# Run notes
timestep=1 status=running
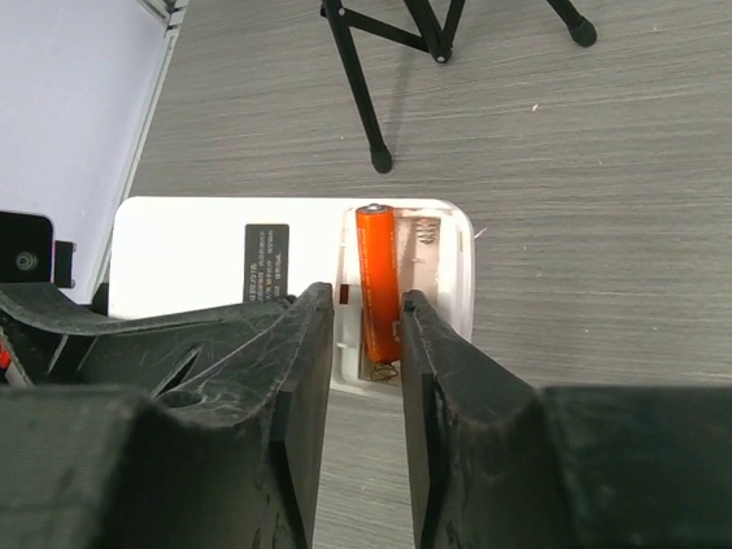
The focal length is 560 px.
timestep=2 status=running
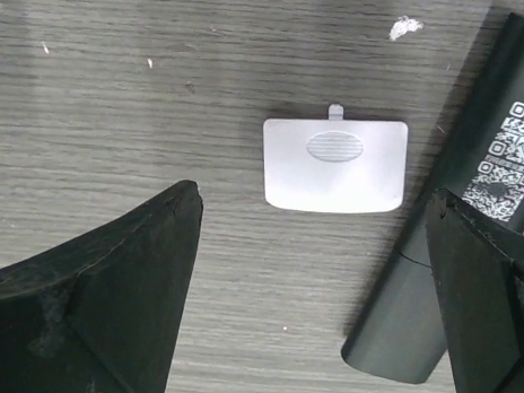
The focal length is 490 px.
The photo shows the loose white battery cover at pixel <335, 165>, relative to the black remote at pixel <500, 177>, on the left.
